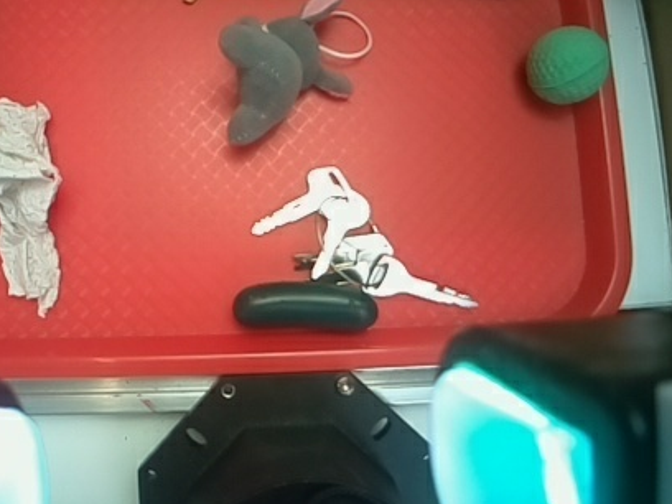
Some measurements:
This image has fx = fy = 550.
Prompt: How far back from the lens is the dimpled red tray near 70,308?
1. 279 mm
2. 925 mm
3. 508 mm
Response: 1

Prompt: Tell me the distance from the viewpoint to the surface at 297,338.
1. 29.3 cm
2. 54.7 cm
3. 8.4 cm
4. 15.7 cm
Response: 1

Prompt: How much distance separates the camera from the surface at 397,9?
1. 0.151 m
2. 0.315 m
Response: 2

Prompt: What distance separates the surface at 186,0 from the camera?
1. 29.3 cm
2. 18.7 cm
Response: 1

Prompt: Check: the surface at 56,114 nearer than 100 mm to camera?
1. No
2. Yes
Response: 1

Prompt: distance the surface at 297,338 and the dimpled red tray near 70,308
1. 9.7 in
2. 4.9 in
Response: 2

